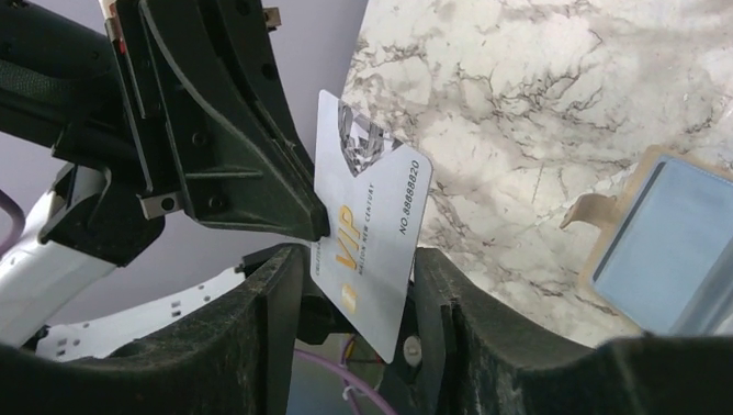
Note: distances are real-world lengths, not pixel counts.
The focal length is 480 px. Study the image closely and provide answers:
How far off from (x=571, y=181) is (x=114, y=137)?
30.8 cm

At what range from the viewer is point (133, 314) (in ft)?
1.46

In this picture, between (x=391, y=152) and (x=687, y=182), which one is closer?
(x=391, y=152)

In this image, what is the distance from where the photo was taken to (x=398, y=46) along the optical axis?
571mm

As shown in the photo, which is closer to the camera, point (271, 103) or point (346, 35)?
point (271, 103)

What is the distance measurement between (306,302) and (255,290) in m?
0.35

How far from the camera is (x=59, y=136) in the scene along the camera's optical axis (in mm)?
275

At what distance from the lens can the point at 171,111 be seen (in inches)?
8.06

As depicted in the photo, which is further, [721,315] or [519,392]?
[721,315]

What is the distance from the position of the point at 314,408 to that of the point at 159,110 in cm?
51.6

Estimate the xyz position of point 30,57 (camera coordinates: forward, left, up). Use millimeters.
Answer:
(242, 170, 76)

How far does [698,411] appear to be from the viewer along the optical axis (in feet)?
0.10

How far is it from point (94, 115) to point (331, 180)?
186 mm

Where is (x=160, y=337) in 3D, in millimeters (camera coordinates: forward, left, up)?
(82, 35, -22)

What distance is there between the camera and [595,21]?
338 millimetres

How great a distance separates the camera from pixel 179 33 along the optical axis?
195mm

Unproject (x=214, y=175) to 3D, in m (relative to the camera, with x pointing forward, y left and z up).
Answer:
(0.206, 0.065, 0.014)

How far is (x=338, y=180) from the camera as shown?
163 mm

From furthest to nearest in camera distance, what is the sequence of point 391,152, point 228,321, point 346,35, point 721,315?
point 346,35
point 721,315
point 391,152
point 228,321

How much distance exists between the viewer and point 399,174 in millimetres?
134

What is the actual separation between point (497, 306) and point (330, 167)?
0.09 meters

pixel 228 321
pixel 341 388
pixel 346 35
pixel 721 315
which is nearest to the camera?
pixel 228 321

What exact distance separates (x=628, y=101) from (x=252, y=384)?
315 mm
